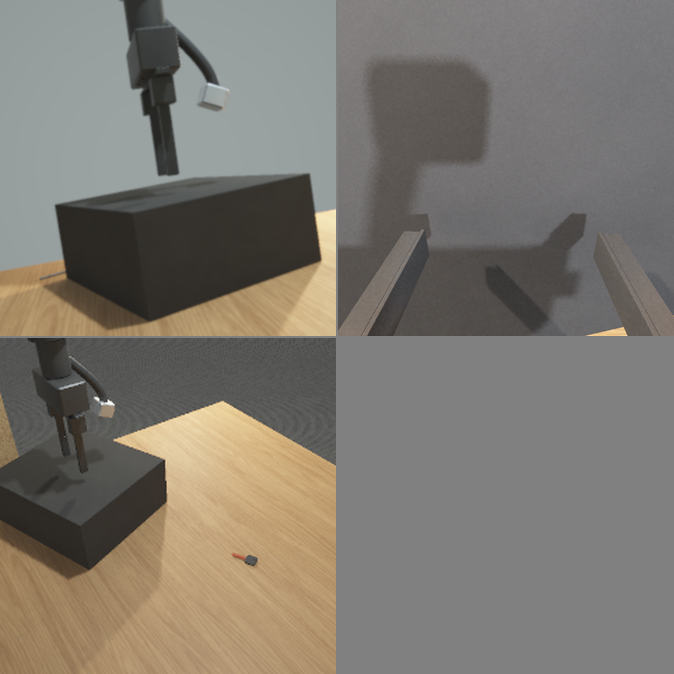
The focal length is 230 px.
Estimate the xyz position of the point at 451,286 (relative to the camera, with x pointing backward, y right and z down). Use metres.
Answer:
(-0.121, -0.028, 0.062)

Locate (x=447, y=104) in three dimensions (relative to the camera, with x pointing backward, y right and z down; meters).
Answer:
(-0.084, -0.021, -0.023)

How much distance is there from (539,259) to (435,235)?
0.051 m

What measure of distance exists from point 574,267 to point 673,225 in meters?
0.050

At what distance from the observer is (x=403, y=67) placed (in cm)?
7.9

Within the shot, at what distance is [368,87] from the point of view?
0.081 metres

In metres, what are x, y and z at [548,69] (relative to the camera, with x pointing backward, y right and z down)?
(-0.079, 0.014, -0.034)

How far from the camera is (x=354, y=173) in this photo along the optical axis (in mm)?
94

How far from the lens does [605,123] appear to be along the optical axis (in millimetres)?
87

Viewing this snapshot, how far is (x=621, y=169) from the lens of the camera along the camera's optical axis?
0.095 metres

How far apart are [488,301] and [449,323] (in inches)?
1.15

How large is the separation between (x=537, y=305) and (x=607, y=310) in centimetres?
4.0

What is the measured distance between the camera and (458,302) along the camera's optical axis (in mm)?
126

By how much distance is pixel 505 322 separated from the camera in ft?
0.437

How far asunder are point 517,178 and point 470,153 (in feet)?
0.071

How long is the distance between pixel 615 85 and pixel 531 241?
0.244ft

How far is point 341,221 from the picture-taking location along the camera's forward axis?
104mm

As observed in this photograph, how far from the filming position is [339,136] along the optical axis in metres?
0.088
